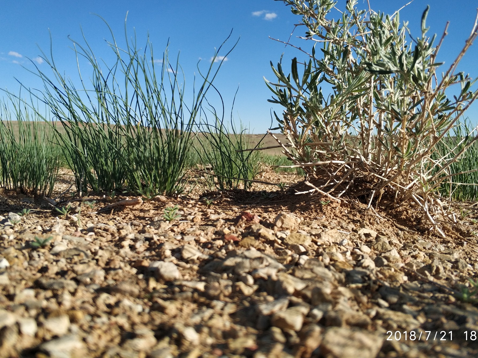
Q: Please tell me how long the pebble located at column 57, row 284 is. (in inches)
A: 0.8 in
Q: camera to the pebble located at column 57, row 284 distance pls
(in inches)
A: 8.7 in
